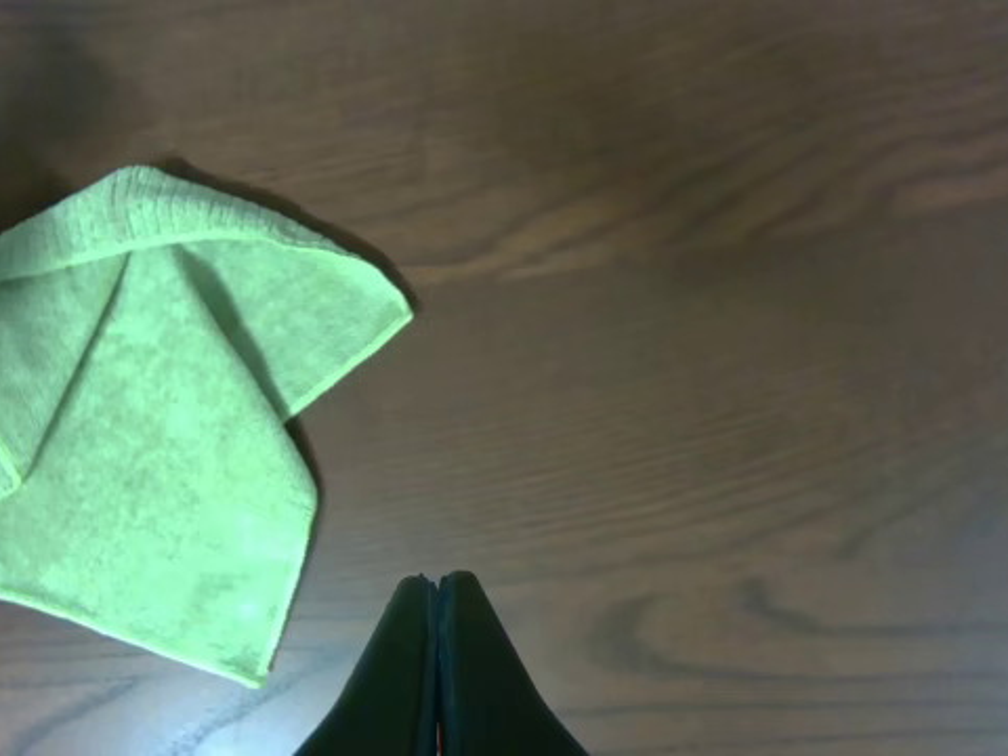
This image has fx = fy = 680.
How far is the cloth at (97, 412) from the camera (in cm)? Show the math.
Actual span ≈ 24.1 cm
Opposite edges: (20, 603), (190, 182)
Span in pixels = sqrt((190 - 20)^2 + (603 - 182)^2) = 454 px
Distance = focal length * actual span / span in pixels = 680 * 24.1 / 454 = 36.1 cm
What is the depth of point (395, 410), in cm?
37.4
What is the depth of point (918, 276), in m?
0.379
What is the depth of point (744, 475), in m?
0.365
